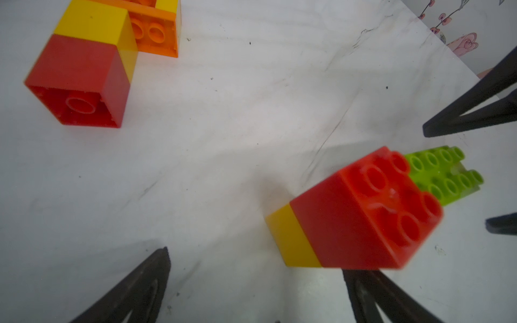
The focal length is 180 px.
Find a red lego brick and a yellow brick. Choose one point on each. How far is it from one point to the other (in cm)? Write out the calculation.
Red lego brick: pixel (367, 217), depth: about 5.8 cm
Yellow brick: pixel (95, 21), depth: about 11.8 cm
Offset in the image plane: about 17.3 cm
Depth offset = 11.8 - 5.8 = 6.0 cm
Total distance = sqrt(offset in the image plane^2 + depth offset^2) = sqrt(17.3^2 + 6.0^2) = 18.3 cm
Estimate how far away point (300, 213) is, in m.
0.09
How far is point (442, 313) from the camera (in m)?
0.13
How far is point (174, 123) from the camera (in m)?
0.14
